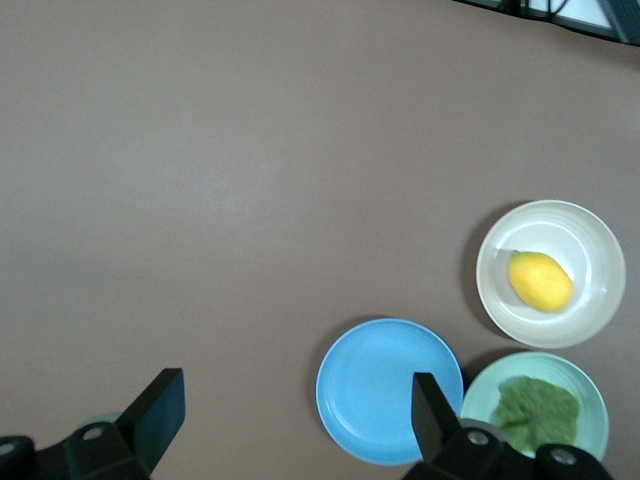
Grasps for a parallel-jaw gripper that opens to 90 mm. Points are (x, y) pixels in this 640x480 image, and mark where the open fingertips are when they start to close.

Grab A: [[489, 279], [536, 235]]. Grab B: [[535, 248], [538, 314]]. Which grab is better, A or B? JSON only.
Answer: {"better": "B", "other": "slips"}

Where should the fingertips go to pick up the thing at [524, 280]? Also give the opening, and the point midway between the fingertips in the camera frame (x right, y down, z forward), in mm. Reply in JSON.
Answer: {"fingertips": [[513, 302], [557, 257]], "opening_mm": 85, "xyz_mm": [288, 49, 523]}

